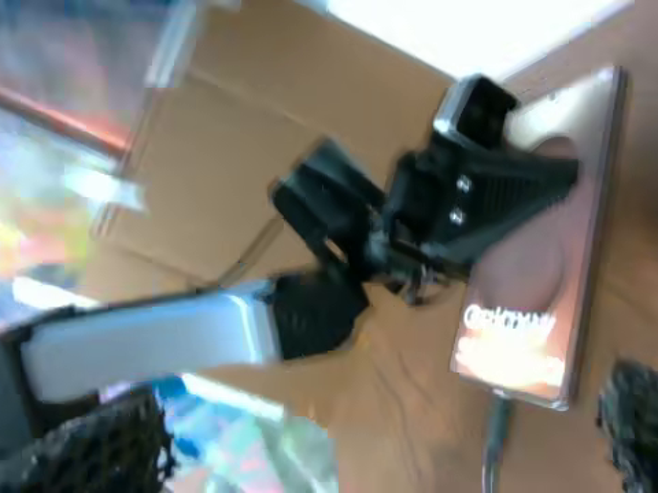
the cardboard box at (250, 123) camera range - 0.90m.
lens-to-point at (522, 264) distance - 0.21m.
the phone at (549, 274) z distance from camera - 0.19m.
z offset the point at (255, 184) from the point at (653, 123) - 0.57m.
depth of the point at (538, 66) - 0.66m.
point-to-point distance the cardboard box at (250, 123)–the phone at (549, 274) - 0.80m.
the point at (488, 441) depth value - 0.40m.
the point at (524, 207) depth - 0.21m.
